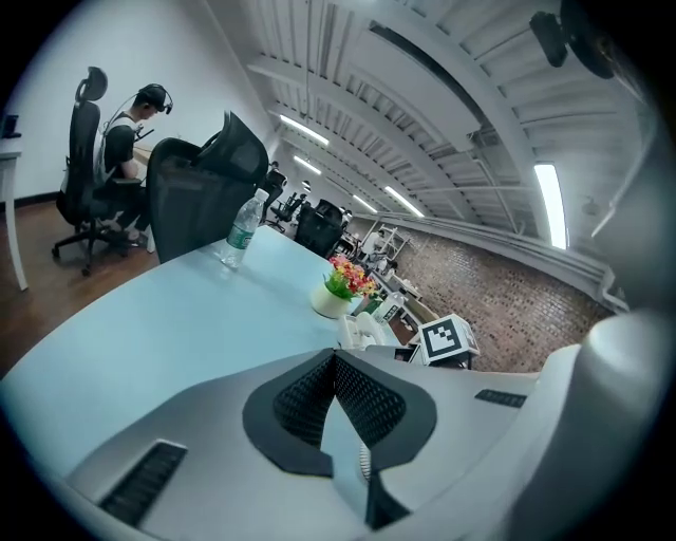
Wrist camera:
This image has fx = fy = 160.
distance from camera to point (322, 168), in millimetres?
I'd estimate 4533 mm.
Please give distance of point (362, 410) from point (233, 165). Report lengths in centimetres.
I get 61 cm.
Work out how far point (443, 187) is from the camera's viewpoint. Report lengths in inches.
The depth is 96 in.
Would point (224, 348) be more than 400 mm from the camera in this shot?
no
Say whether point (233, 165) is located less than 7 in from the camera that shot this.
no
